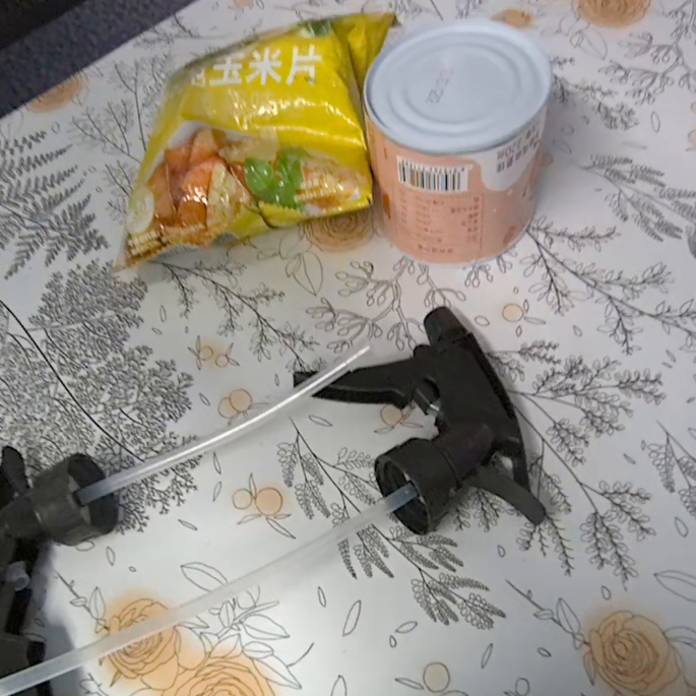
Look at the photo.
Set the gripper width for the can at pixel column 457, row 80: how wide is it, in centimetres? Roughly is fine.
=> Somewhere near 7 cm.
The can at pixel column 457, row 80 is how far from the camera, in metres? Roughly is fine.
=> The can at pixel column 457, row 80 sits about 0.28 m away.
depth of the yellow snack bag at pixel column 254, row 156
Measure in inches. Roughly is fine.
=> Roughly 12 in from the viewpoint.
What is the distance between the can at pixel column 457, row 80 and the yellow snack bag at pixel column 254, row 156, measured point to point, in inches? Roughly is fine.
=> approx 4 in
